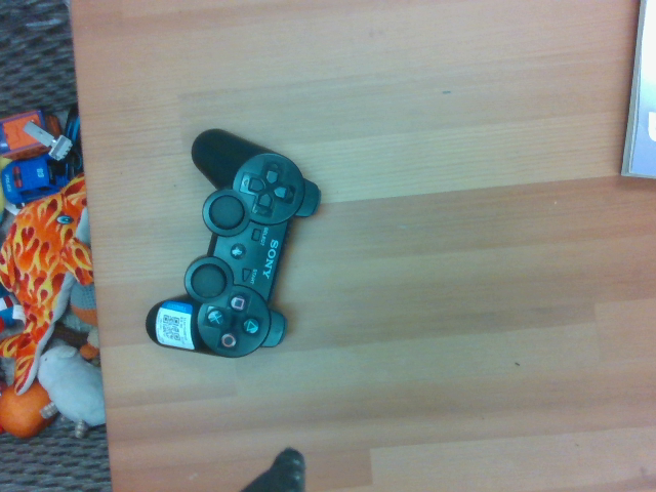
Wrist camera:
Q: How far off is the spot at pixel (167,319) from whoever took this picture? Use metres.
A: approx. 0.380 metres
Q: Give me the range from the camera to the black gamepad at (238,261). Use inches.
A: approx. 15.2 inches
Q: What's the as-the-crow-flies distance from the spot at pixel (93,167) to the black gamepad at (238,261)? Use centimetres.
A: approx. 12.4 centimetres
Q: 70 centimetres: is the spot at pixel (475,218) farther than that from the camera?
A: no
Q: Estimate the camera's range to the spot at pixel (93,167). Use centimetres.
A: approx. 42.0 centimetres
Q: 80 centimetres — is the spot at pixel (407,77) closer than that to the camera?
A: yes
